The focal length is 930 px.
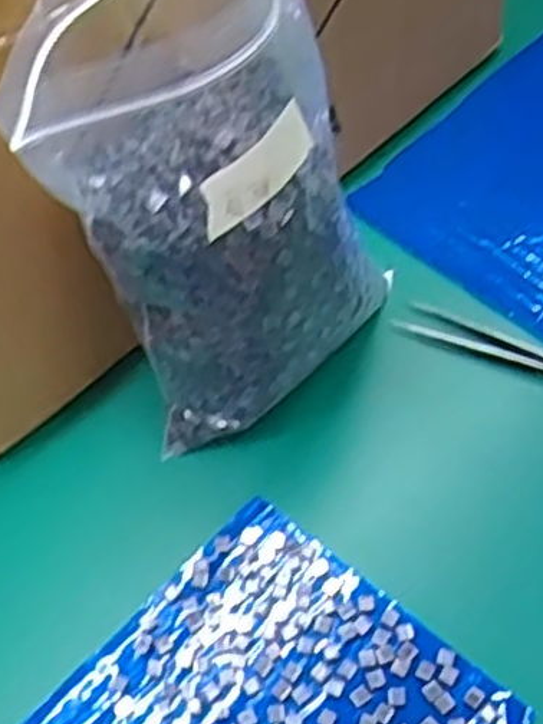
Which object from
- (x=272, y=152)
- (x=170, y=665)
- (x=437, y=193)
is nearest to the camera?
(x=272, y=152)

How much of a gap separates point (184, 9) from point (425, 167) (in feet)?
0.601

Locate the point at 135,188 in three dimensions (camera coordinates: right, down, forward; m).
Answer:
(-0.046, -0.059, 0.340)

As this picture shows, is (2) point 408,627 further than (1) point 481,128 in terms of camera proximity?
No

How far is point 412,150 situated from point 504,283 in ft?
0.359

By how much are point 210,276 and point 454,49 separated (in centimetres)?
25.8

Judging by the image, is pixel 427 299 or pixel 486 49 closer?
pixel 427 299

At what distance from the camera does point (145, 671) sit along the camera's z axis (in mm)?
365

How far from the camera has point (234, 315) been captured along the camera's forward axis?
1.199 feet

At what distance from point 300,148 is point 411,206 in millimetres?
179

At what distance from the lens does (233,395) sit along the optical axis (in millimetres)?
401

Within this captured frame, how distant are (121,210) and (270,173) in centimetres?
5.3

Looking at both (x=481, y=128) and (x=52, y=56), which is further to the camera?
(x=481, y=128)

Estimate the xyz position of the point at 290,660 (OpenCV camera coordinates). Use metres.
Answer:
(0.008, 0.120, 0.360)

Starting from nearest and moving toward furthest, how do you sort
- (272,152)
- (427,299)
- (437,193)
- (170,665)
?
(272,152) → (170,665) → (427,299) → (437,193)

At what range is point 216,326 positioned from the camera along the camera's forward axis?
0.372 m

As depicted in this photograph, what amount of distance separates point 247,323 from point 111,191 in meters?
0.069

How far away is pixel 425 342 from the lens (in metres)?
0.447

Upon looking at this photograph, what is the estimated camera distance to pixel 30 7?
337 millimetres

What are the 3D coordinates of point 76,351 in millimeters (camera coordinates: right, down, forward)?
(-84, -3, 419)

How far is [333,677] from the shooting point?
1.155ft

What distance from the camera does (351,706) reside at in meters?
0.345

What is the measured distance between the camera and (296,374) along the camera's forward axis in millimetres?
406
